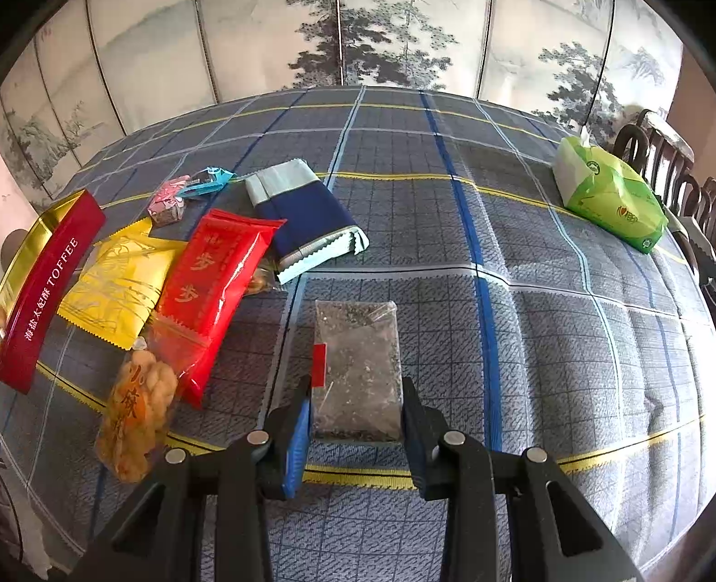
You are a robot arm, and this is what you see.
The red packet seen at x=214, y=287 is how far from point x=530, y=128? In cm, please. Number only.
50.6

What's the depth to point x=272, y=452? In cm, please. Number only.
7.0

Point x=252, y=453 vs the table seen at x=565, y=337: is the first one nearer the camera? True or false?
true

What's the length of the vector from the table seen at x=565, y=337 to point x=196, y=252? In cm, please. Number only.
22.1

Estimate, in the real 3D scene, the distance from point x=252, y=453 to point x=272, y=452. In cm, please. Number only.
0.7

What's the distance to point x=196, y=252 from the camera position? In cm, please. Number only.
14.0

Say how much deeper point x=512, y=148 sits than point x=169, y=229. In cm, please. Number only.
8.4

